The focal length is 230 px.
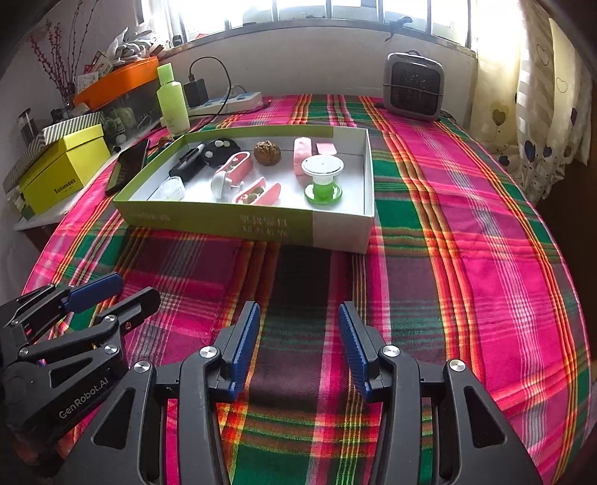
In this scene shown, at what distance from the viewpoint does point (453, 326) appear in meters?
0.12

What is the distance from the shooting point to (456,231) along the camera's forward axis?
164 mm

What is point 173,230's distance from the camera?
189mm

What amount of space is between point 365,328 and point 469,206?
0.19 m

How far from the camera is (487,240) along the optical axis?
0.15 metres

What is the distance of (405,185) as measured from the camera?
8.04 inches

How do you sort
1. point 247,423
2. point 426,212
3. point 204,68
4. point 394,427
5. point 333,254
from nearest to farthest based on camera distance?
point 394,427 → point 247,423 → point 333,254 → point 426,212 → point 204,68

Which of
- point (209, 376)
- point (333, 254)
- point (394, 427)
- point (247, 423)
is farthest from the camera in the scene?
point (333, 254)

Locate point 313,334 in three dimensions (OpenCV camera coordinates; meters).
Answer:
(0.010, 0.048, 0.125)

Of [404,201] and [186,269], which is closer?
[186,269]

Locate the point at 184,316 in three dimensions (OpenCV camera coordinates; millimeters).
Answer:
(-75, 44, 137)

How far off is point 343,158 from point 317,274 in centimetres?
15.3

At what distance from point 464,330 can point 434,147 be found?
0.883ft

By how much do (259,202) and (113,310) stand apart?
13.2cm

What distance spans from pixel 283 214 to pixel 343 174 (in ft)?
0.35

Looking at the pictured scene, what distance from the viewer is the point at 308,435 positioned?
0.09m

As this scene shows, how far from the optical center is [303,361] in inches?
4.55

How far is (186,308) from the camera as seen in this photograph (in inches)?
5.53

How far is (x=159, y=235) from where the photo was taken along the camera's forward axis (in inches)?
7.37

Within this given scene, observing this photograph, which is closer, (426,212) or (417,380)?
(417,380)

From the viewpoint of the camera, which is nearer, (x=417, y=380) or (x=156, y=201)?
(x=417, y=380)

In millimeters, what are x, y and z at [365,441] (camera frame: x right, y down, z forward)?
(35, 97, 82)

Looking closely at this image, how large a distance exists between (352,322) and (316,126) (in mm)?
212
